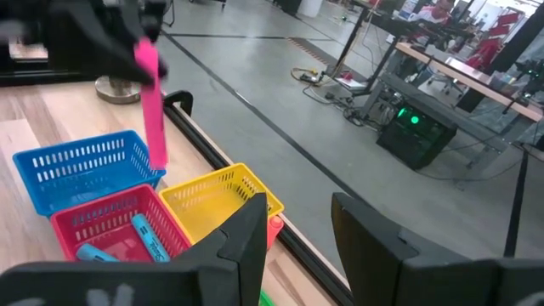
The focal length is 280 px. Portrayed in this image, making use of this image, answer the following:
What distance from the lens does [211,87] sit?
2.503 metres

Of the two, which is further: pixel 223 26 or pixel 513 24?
pixel 223 26

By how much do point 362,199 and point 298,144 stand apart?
0.653 metres

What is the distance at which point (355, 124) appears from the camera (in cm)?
291.2

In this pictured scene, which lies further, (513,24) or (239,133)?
(513,24)

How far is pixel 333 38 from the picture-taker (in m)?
5.139

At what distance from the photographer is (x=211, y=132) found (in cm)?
202.0

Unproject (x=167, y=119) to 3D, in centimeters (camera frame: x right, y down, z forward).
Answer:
(-22.6, -7.5, 59.0)

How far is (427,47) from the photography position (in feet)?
8.436

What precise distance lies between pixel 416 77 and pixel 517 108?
2.729ft

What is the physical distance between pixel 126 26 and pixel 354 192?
196.4cm

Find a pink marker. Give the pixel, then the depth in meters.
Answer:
(150,102), 0.238 meters

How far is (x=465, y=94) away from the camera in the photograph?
303.4 cm

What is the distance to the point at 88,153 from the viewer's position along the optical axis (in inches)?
16.24

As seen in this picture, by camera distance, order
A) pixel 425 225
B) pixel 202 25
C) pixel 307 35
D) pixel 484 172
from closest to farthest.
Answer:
pixel 425 225
pixel 484 172
pixel 202 25
pixel 307 35

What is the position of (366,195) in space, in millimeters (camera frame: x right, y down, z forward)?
(697, 303, 2045)

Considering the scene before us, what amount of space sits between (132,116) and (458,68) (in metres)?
2.690

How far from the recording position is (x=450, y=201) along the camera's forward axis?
7.740 ft
